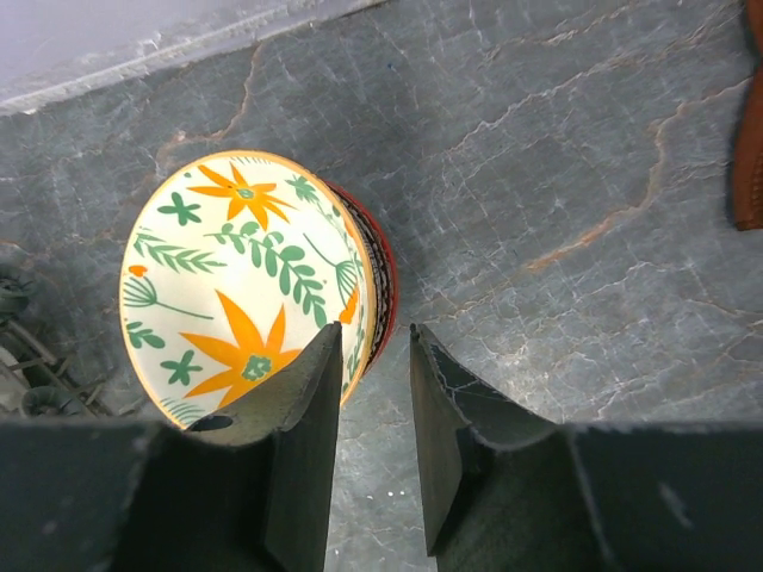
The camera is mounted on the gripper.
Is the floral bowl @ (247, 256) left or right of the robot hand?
left
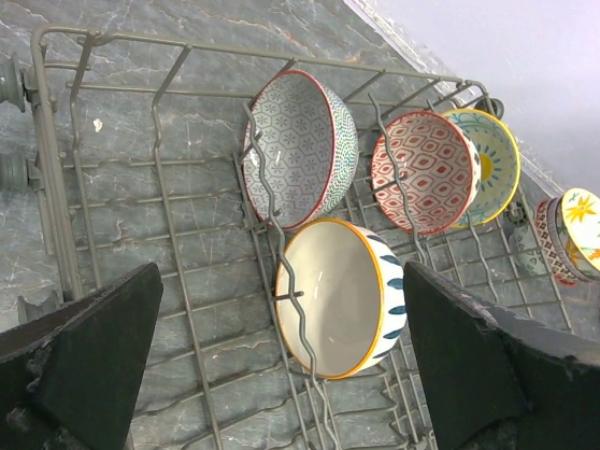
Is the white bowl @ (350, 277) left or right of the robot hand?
right
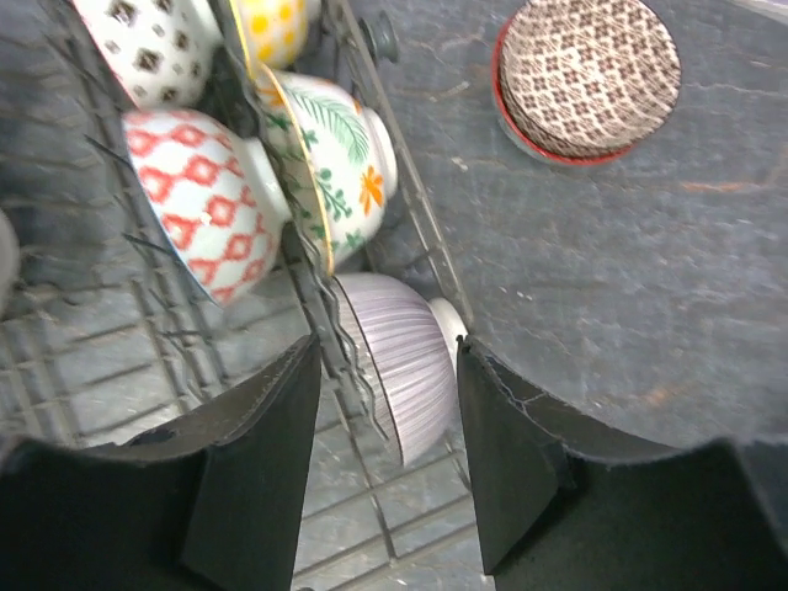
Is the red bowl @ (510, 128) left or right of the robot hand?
right
